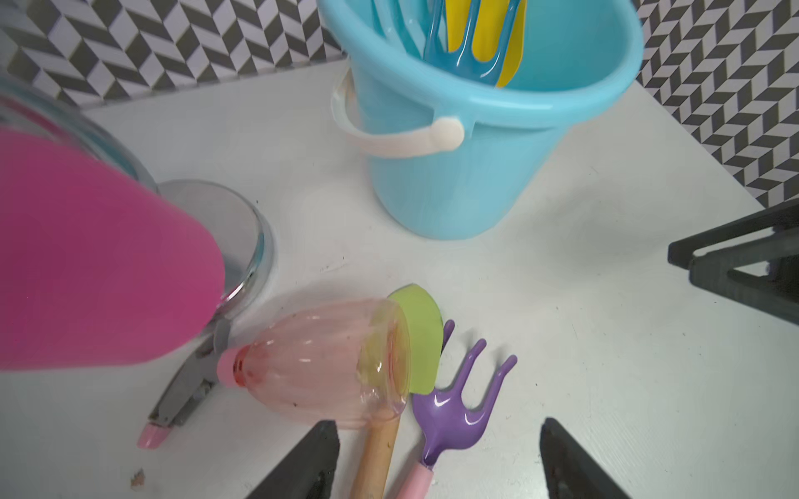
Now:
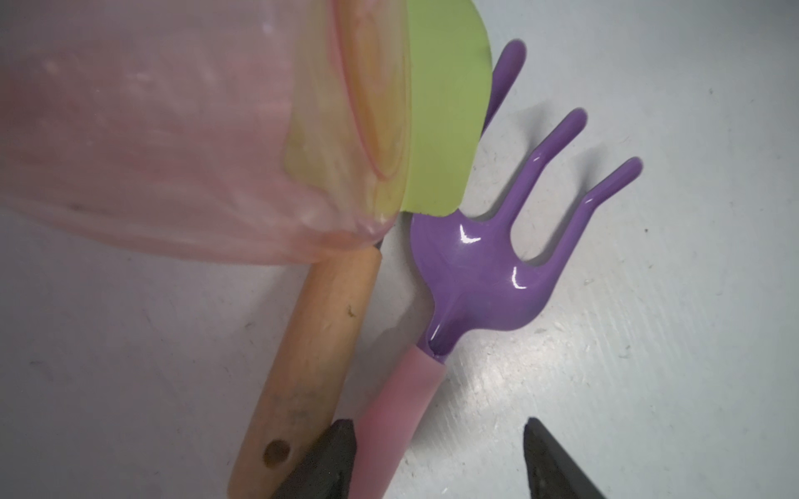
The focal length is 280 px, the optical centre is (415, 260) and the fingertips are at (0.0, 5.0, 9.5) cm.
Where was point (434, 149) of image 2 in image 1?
[419, 365]
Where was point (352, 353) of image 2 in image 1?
[388, 464]
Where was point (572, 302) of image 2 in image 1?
[500, 430]
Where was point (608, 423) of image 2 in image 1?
out of view
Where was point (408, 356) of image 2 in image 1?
[414, 468]
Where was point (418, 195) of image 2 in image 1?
[415, 385]
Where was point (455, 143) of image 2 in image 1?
[429, 360]
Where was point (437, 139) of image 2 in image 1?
[420, 361]
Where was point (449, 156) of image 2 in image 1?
[425, 367]
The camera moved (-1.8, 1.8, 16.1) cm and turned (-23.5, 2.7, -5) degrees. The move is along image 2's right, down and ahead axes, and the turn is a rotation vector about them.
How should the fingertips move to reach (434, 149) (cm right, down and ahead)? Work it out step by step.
Same point in image 1: (419, 365)
Lens distortion: small, but non-square pixels can throw off triangulation
Depth ≈ 10.1 cm
Right of the camera ≈ 0.7 cm
Down from the camera ≈ -3.8 cm
Offset = (right, down, depth) - fingertips = (0.7, -3.8, 10.1) - (0.0, 5.0, 9.5) = (0.7, -8.8, 0.6) cm
Between the fingers? no
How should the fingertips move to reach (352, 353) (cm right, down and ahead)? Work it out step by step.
Same point in image 1: (388, 464)
Lens distortion: small, but non-square pixels can throw off triangulation
Depth ≈ 9.3 cm
Right of the camera ≈ -2.1 cm
Down from the camera ≈ 2.9 cm
Offset = (right, down, depth) - fingertips = (-2.1, 2.9, 9.3) - (0.0, 5.0, 9.5) = (-2.1, -2.1, -0.2) cm
Between the fingers? no
